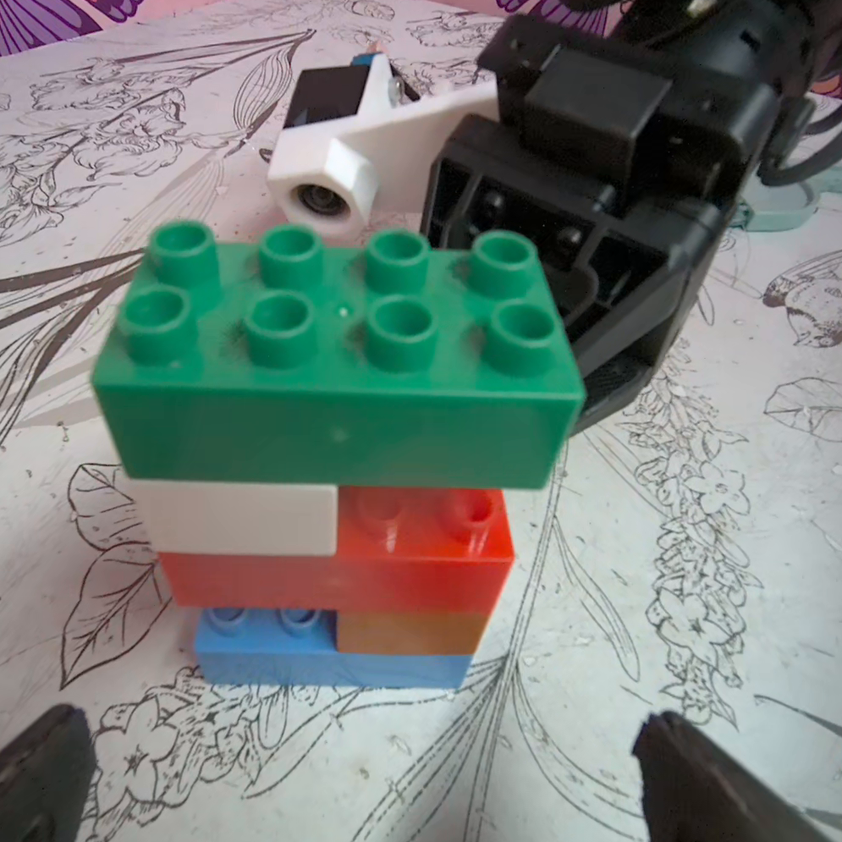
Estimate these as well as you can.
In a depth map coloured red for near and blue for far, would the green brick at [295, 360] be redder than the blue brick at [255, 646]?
Yes.
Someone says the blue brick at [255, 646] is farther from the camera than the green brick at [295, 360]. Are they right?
Yes.
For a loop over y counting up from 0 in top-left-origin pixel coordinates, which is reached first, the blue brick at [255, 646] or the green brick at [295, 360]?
The green brick.
